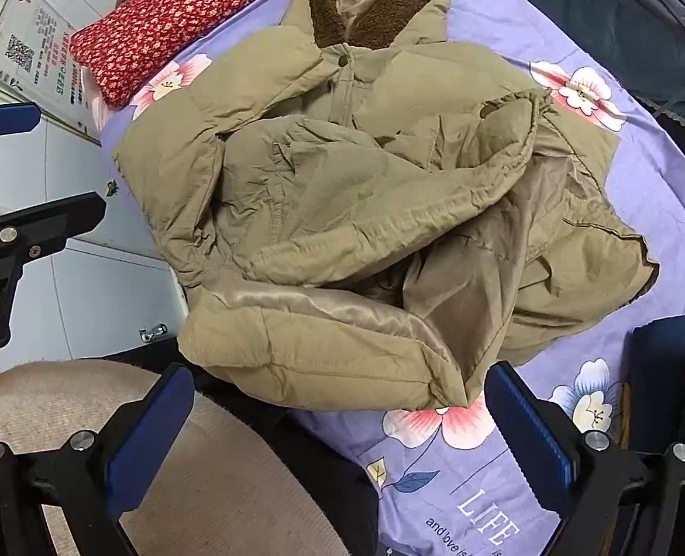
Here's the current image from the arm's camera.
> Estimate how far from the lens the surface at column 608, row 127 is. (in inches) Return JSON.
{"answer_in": 15.0}
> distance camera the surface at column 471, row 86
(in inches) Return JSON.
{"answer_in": 13.8}
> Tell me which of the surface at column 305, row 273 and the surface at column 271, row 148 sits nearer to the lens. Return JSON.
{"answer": "surface at column 305, row 273"}
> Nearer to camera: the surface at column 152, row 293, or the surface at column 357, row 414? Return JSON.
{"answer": "surface at column 357, row 414"}
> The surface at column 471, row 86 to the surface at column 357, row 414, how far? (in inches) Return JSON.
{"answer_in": 16.0}
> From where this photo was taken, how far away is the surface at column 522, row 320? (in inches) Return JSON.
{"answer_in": 11.5}
